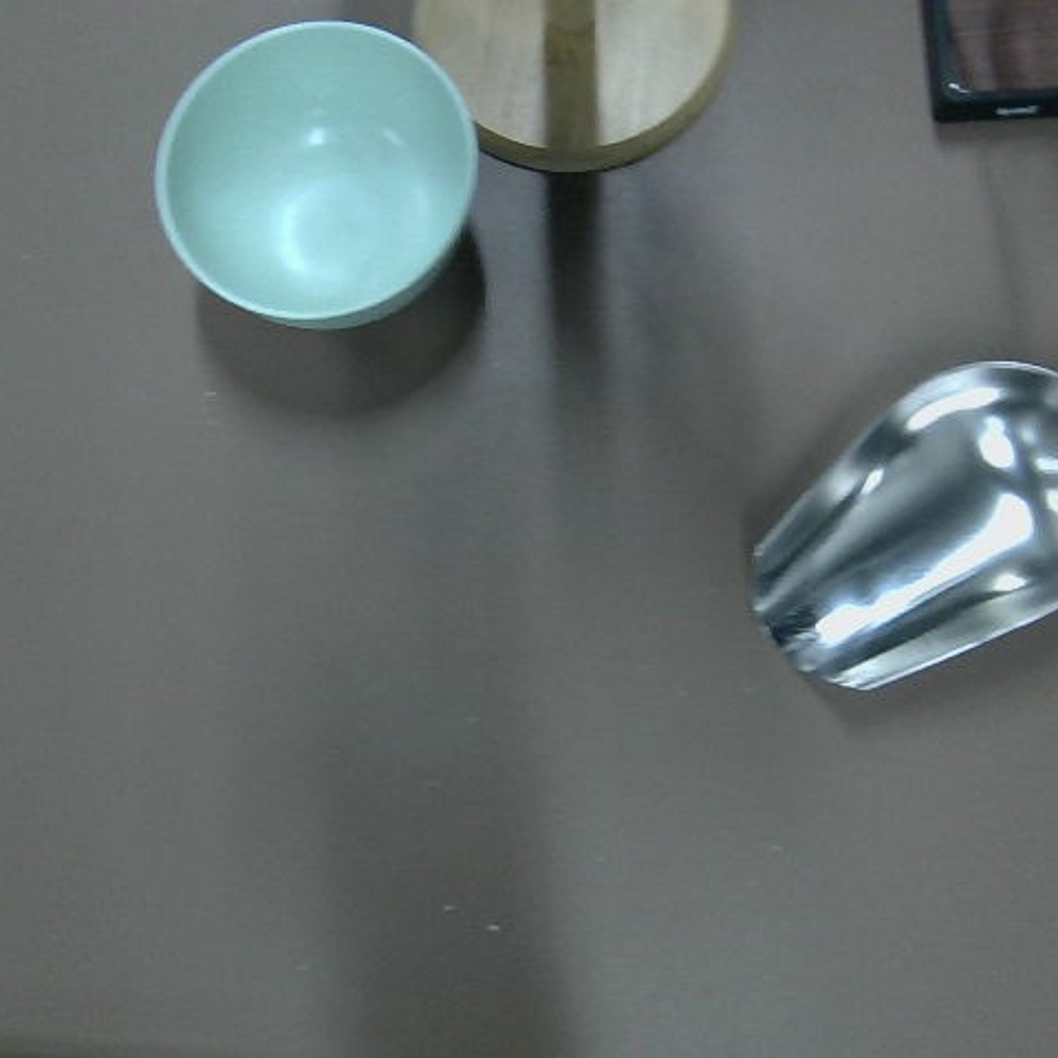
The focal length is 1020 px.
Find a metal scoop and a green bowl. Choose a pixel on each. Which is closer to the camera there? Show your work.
Metal scoop: at (981, 508), depth: about 40.7 cm
Green bowl: at (316, 155), depth: about 47.1 cm
Compare the depths: 40.7 < 47.1
Answer: metal scoop
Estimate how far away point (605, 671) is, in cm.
42.9
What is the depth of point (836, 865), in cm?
40.6
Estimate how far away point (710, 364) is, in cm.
44.9
